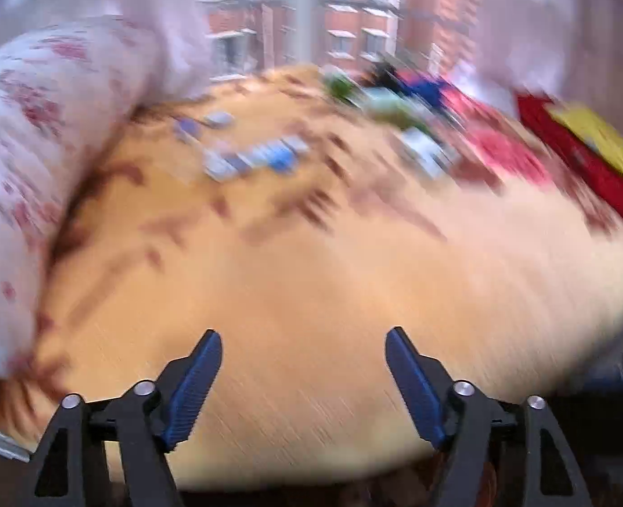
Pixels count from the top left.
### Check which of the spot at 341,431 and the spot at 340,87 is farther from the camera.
The spot at 340,87

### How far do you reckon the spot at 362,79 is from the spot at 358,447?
58.8 cm

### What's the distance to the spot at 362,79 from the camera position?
47.9 cm

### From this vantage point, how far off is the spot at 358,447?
11.2 cm

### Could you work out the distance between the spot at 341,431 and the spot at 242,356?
6.5 cm

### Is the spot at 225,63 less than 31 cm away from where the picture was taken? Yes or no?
No

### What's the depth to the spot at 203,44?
44.9 cm

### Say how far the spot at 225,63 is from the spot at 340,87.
38.7 cm

